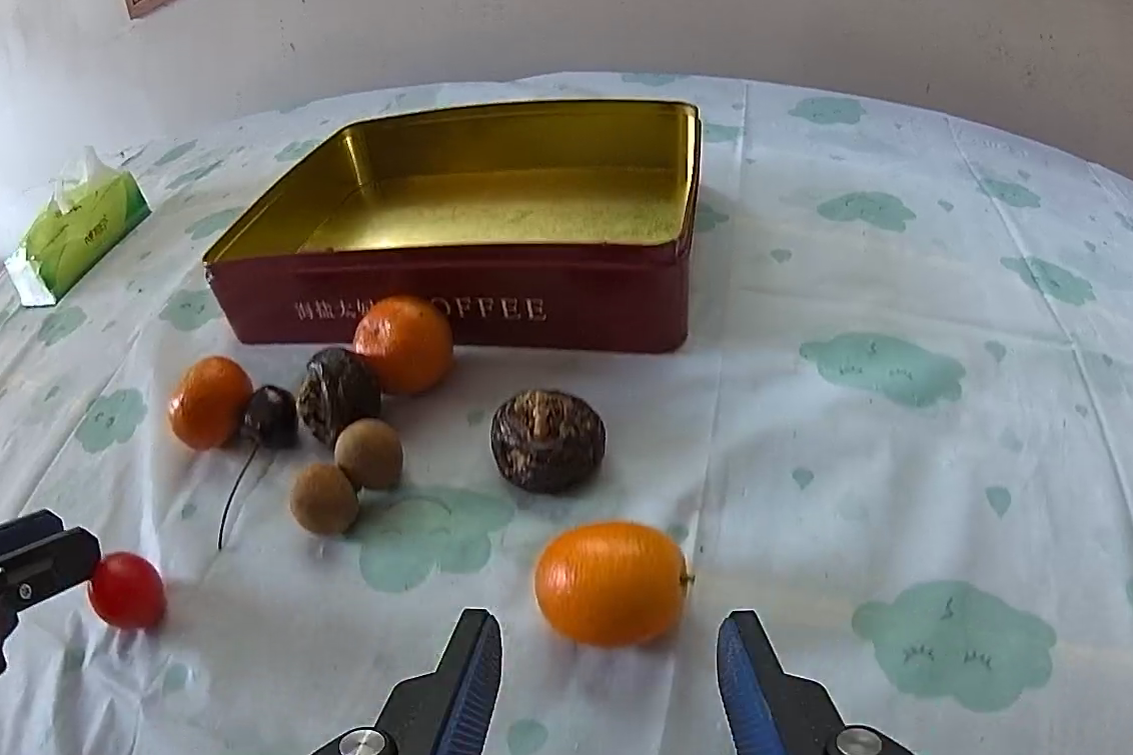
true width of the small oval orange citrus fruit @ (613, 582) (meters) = 0.041
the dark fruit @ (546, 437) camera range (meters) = 0.197
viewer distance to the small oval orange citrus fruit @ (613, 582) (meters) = 0.155
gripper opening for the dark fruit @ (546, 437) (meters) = 0.038
